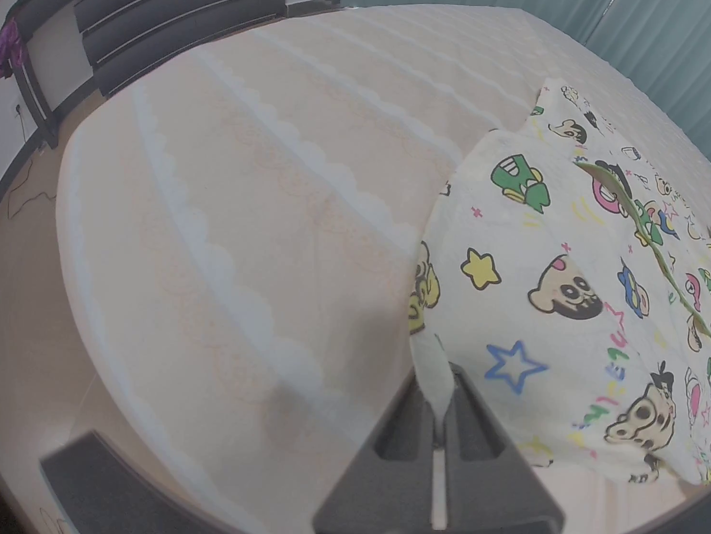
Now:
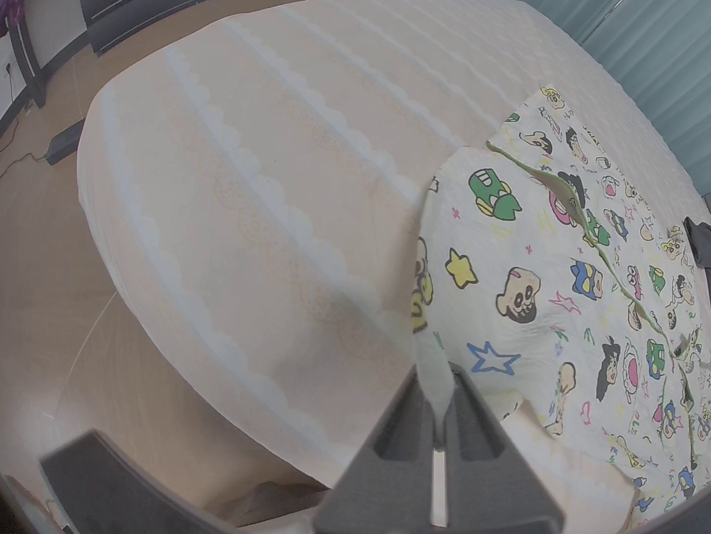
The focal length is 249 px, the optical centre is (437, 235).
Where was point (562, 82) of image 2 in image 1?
[571, 78]
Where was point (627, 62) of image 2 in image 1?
[632, 57]
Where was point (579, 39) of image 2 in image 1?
[580, 40]
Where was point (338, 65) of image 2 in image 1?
[301, 75]
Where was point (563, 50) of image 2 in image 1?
[565, 48]
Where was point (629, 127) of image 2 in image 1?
[647, 120]
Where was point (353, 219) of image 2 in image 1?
[290, 256]
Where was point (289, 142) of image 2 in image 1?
[226, 165]
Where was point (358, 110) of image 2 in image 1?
[315, 119]
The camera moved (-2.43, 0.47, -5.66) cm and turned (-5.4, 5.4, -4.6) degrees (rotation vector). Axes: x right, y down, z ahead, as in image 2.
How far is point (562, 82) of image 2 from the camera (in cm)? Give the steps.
Match in image 1: (571, 78)
Lens distortion: too large to triangulate
Depth ≈ 45.4 cm
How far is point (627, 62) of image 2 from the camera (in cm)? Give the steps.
Match in image 1: (632, 57)
Lens distortion: too large to triangulate
Depth ≈ 94.3 cm
